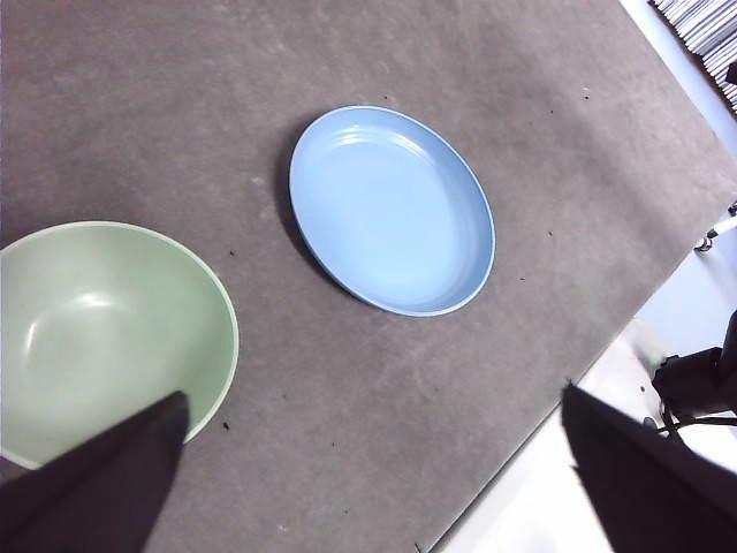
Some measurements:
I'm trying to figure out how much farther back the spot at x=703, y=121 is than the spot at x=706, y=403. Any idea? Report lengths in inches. 15 in
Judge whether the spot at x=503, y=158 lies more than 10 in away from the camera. yes
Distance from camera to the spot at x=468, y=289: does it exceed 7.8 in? yes
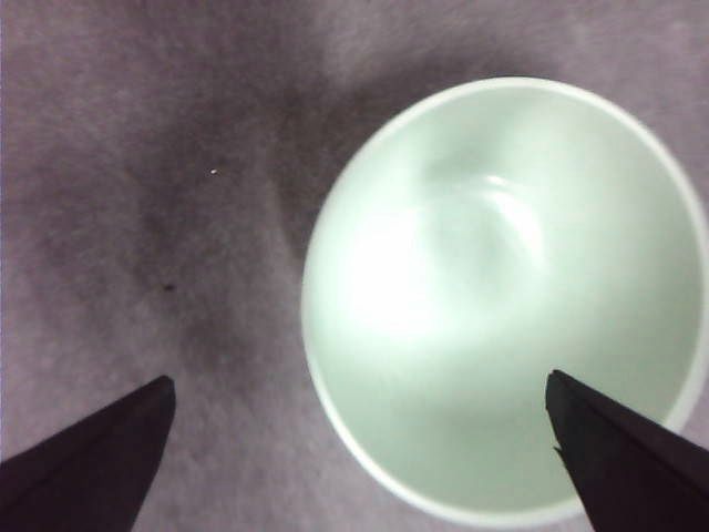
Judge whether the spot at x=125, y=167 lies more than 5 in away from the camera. yes
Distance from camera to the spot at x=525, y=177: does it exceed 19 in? no
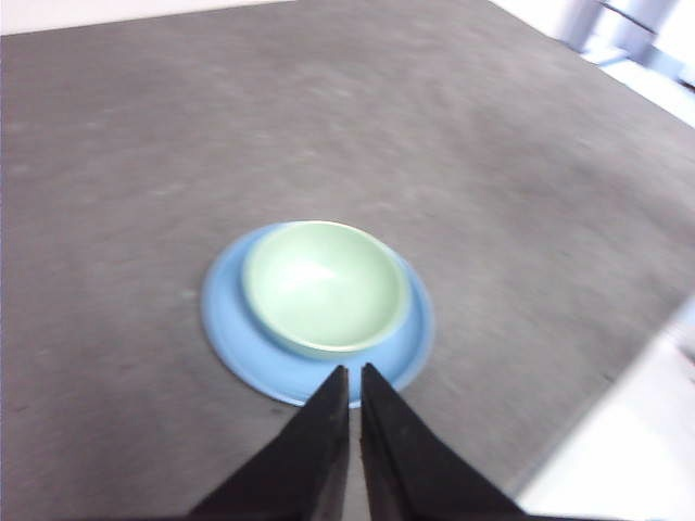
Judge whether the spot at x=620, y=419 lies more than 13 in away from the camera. yes
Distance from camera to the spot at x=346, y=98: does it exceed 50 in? no
